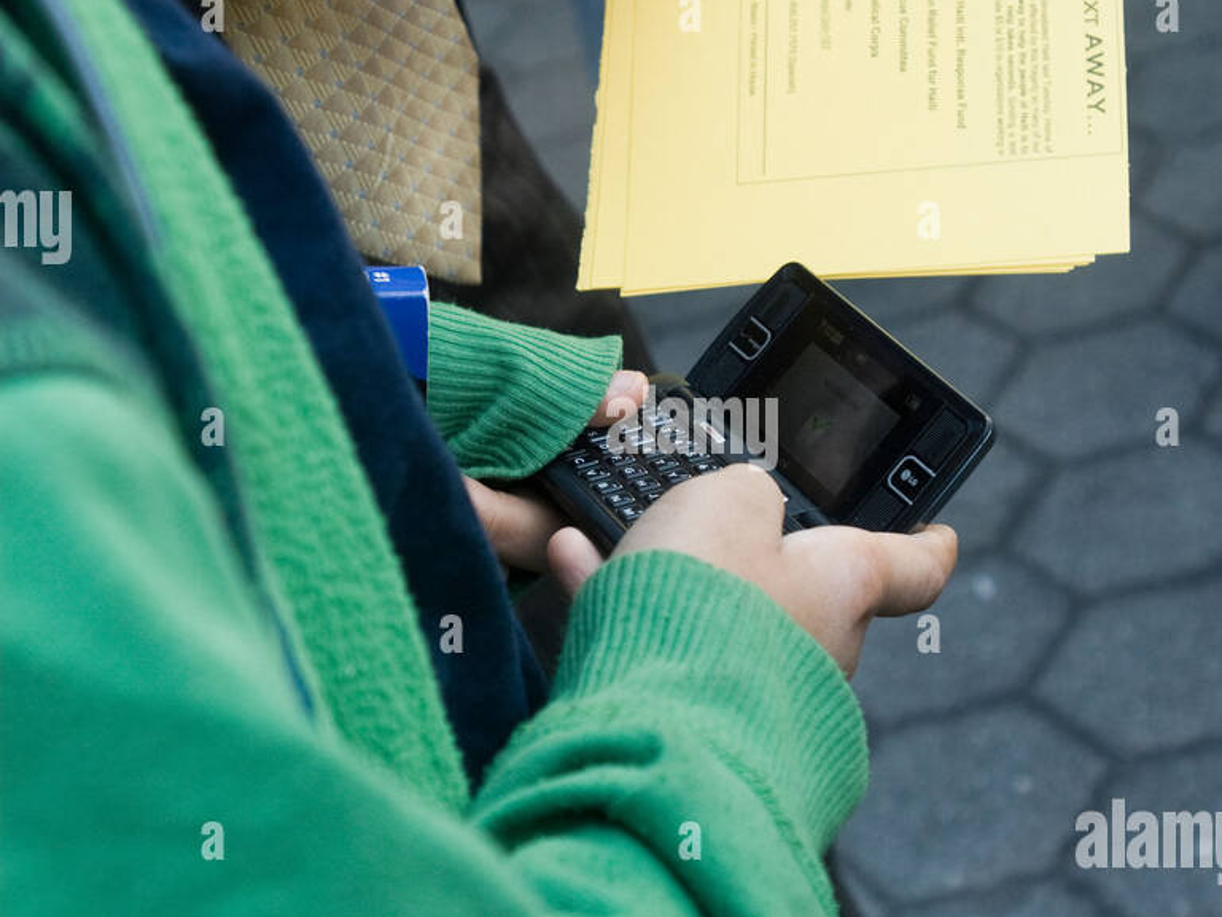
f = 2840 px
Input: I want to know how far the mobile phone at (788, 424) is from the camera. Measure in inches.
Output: 36.5 inches.
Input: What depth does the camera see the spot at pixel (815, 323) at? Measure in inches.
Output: 36.2 inches.
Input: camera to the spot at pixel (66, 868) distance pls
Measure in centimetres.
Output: 57.8 centimetres.
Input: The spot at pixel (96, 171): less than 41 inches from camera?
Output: Yes.
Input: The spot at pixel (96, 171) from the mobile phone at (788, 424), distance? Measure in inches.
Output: 14.6 inches.
